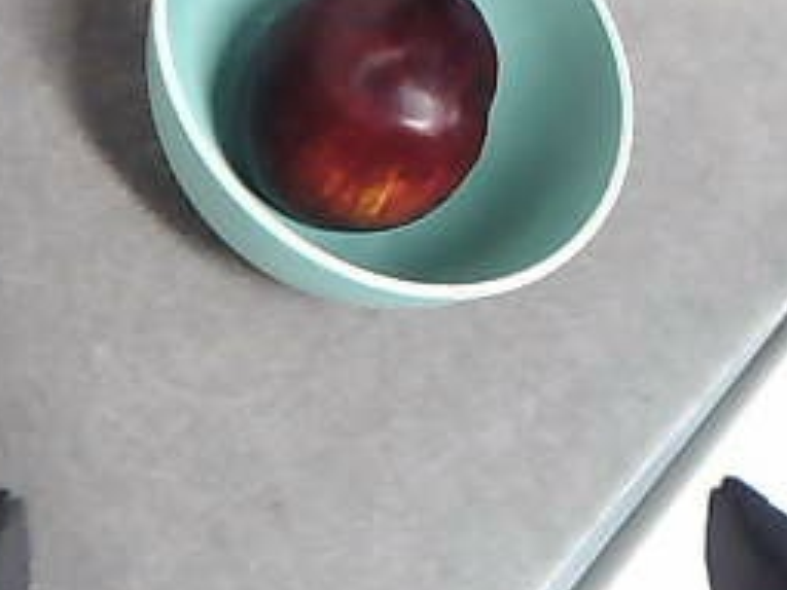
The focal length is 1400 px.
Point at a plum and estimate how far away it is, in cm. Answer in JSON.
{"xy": [381, 94], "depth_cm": 31.5}
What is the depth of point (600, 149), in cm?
34.2
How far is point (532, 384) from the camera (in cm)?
36.7
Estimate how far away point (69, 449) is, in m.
0.312
